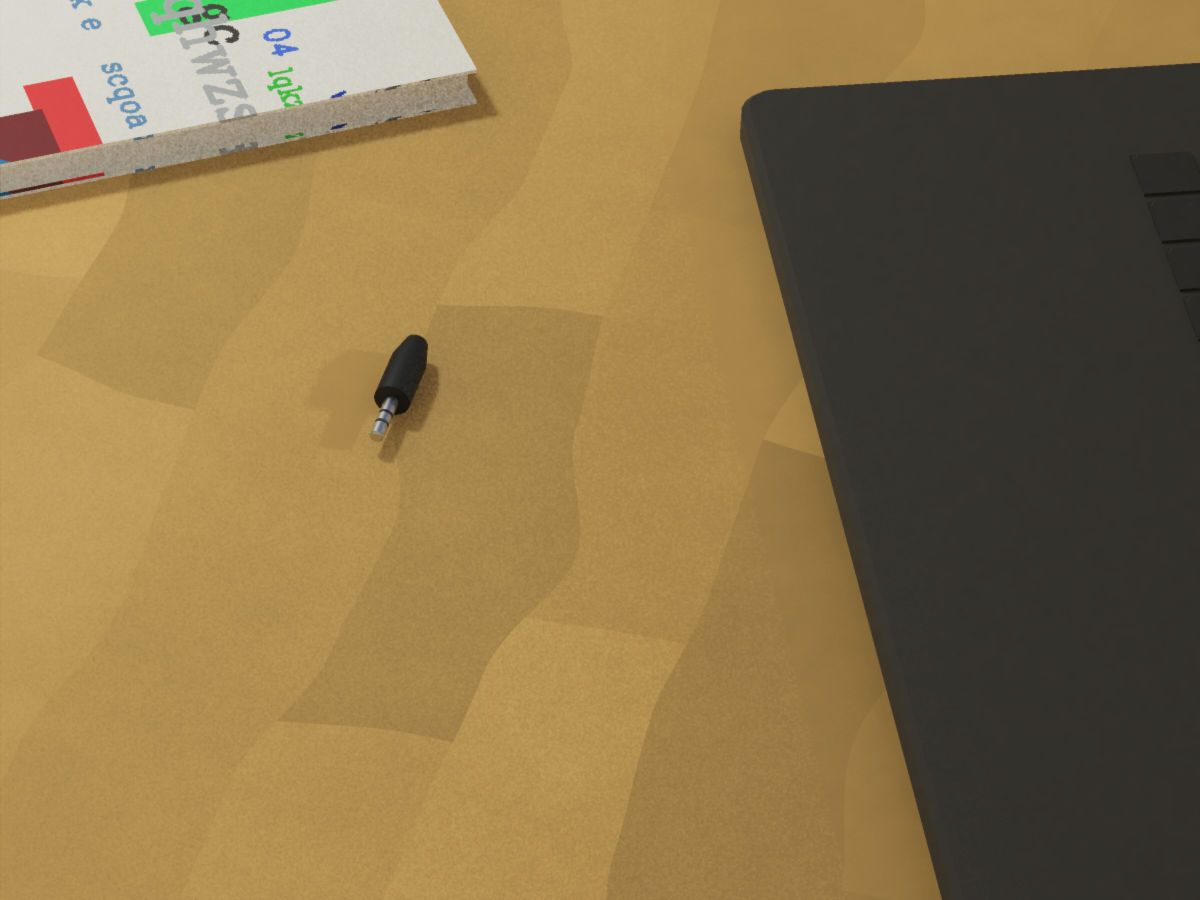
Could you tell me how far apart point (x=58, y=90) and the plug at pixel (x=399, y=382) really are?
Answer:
0.143m
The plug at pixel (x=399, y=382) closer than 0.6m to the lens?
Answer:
no
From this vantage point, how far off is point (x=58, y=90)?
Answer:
1.106m
